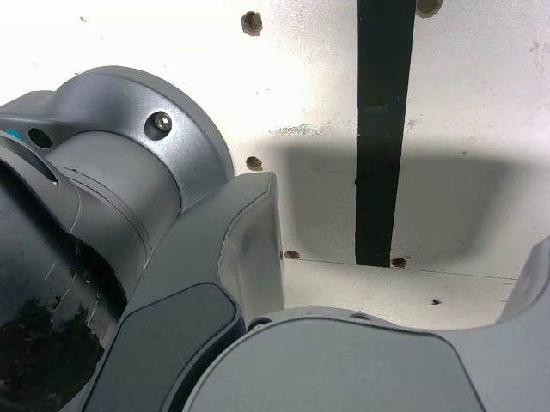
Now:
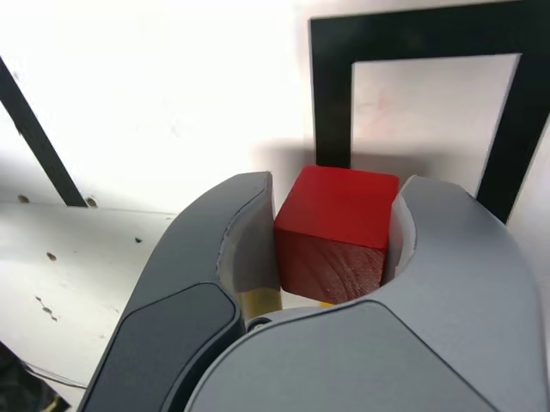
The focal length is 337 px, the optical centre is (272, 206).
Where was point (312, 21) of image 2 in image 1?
out of view
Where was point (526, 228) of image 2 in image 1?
out of view
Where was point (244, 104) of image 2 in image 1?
out of view
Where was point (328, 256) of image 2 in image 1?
out of view
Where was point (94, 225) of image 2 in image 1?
[381, 284]
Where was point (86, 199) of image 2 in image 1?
[394, 259]
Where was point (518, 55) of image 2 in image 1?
out of view
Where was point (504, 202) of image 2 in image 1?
out of view
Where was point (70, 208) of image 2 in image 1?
[358, 266]
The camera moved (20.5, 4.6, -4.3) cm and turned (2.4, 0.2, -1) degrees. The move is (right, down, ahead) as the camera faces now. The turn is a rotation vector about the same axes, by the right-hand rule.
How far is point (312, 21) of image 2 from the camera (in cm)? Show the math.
In image 1: out of view, so can't triangulate
Depth ≈ 13.6 cm
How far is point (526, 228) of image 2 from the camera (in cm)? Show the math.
In image 1: out of view, so can't triangulate
Depth ≈ 17.0 cm
